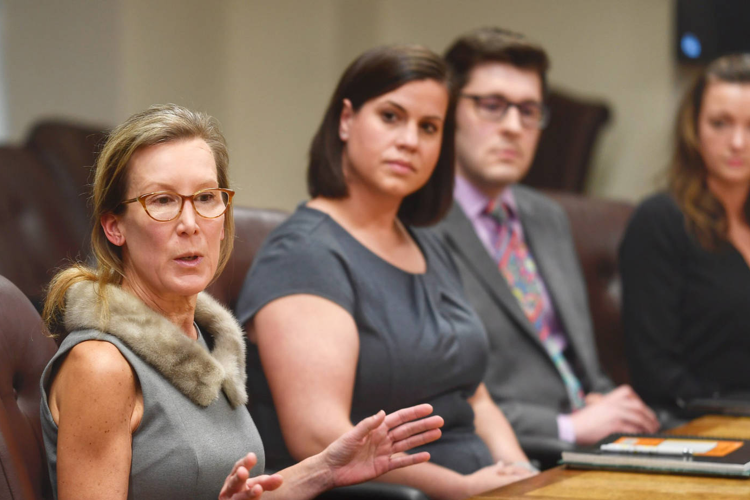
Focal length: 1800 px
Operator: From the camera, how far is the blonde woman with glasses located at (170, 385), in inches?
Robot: Roughly 93 inches.
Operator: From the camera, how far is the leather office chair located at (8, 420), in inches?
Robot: Roughly 91 inches.
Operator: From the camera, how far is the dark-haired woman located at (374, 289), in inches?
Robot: Roughly 121 inches.
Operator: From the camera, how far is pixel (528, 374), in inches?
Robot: Roughly 144 inches.
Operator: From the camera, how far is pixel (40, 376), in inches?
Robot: Roughly 94 inches.
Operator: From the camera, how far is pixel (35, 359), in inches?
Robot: Roughly 95 inches.
